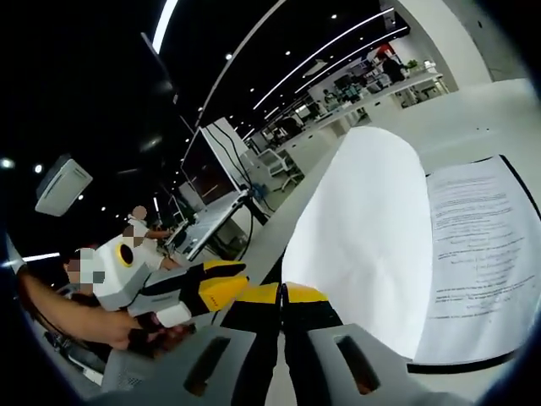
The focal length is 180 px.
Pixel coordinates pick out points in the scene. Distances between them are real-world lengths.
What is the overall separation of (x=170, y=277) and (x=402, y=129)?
74.5 cm

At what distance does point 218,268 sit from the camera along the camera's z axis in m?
0.180

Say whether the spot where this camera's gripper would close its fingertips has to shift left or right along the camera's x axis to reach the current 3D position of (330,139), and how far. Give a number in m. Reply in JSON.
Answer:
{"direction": "right", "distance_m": 0.787}

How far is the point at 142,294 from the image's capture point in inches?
5.43

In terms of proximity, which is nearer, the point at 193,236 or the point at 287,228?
the point at 287,228

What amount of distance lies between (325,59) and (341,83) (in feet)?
4.105

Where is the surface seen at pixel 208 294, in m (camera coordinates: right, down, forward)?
(-0.063, 0.080, 0.139)

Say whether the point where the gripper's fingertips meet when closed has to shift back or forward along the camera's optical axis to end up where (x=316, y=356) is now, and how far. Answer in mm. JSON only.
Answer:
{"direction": "back", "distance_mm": 82}

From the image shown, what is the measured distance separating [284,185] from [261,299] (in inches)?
133.73

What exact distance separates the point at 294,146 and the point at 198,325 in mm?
2803

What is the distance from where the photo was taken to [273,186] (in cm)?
362.6

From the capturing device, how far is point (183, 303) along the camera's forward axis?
0.417 ft

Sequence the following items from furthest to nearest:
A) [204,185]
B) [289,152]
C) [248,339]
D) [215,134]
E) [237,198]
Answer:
[215,134] > [289,152] > [204,185] > [237,198] > [248,339]

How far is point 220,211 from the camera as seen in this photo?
0.521m

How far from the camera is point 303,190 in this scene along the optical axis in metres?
0.641

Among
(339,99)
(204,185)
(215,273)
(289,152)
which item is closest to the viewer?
(215,273)

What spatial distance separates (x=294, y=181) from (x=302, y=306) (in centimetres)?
333.8

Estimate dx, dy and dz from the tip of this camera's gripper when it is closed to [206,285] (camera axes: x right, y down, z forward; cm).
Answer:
(-7.1, 1.2, 2.1)

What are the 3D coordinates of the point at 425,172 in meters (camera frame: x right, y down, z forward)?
(0.294, -0.069, 0.260)

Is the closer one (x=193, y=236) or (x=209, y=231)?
(x=209, y=231)

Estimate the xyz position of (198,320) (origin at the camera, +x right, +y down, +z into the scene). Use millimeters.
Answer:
(-194, 279, 337)

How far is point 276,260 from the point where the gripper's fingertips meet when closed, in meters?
0.256

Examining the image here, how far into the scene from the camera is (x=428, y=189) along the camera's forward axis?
0.686ft

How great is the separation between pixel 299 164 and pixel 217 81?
226.9 cm

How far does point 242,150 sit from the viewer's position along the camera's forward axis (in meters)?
4.437

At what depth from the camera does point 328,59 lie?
4.405 metres

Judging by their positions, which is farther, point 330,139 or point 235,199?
point 330,139
